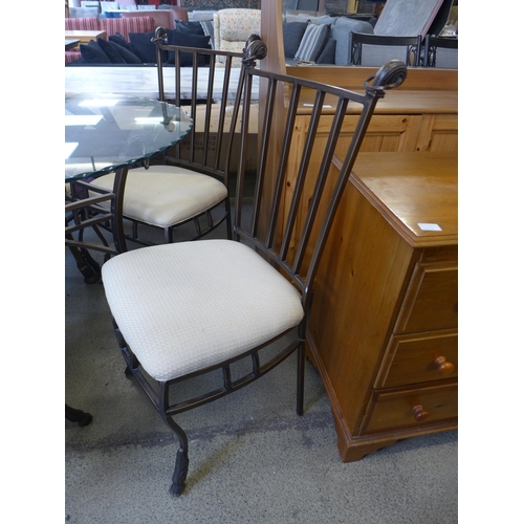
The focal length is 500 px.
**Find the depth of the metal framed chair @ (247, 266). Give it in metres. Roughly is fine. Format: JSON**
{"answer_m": 1.29}

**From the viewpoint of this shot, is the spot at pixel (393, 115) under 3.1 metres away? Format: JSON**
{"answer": true}

